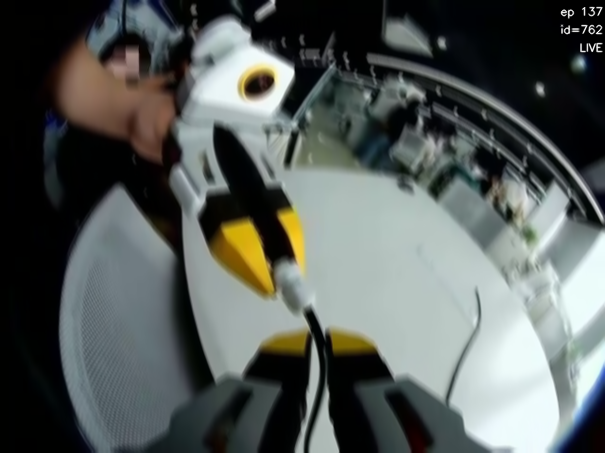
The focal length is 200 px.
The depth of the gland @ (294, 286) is 4.5 inches.
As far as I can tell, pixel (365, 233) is 20.4 inches from the camera.
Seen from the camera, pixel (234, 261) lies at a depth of 4.2 inches.
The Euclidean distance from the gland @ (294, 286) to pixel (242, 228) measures 1.8 inches.
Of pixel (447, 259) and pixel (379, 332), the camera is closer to pixel (379, 332).
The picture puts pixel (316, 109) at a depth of 168.3 inches.
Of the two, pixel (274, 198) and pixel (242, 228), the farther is pixel (274, 198).
